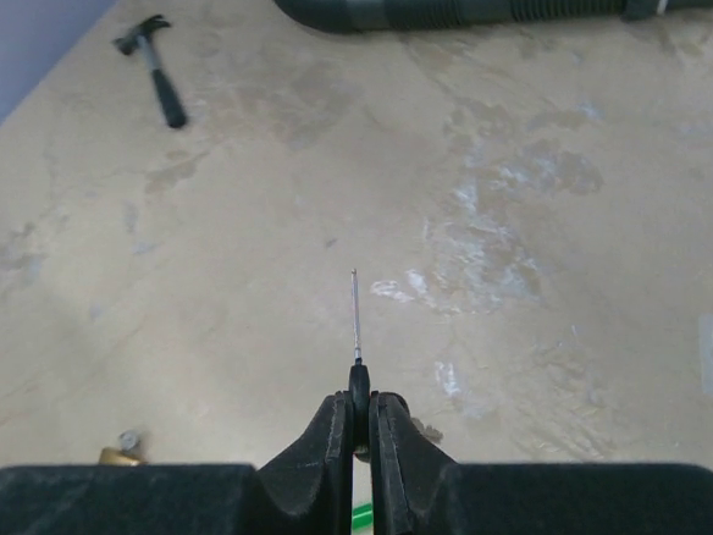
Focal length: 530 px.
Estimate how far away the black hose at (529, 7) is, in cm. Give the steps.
True span ≈ 33.3 cm
Edge pixels: (280, 7), (686, 7)
Apparent span = 686 − 280 = 406 px
Depth = focal length × true span ÷ apparent span = 530 × 33.3 ÷ 406 = 43.5 cm
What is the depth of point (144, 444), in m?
0.41
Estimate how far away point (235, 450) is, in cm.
37.9
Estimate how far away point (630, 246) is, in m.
0.33
